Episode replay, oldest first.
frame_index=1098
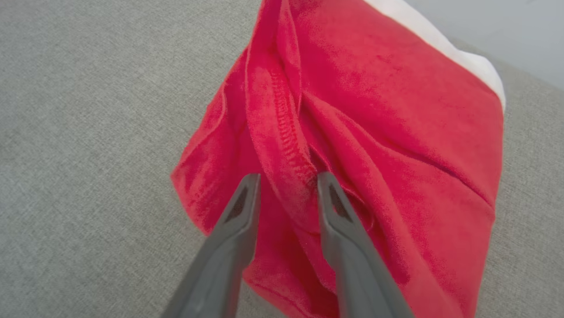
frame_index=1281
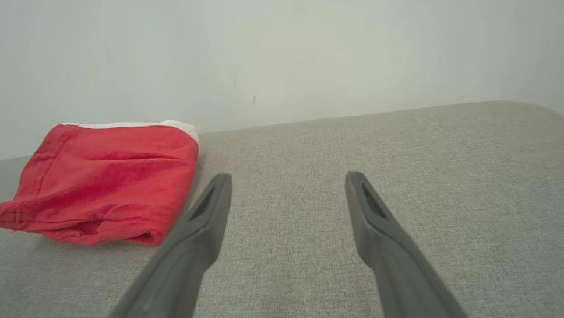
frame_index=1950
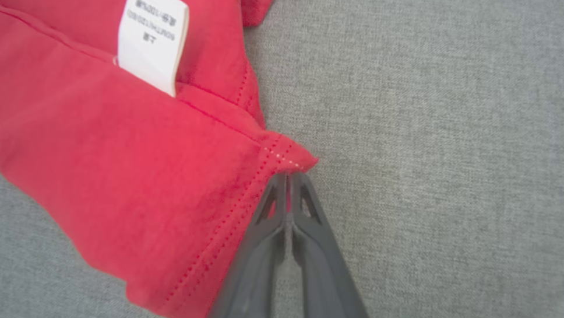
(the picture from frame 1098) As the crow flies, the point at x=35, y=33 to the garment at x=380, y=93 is 27 cm.
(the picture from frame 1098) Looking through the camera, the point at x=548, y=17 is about 30 cm away.
